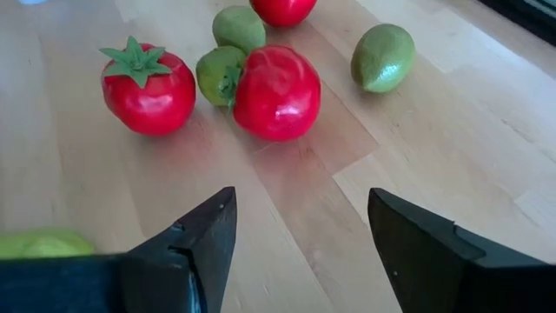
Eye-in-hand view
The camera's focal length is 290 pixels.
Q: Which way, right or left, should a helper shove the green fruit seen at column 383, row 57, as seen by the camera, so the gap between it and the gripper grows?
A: right
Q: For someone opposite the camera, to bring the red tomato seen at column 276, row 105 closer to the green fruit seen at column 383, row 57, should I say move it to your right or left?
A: left
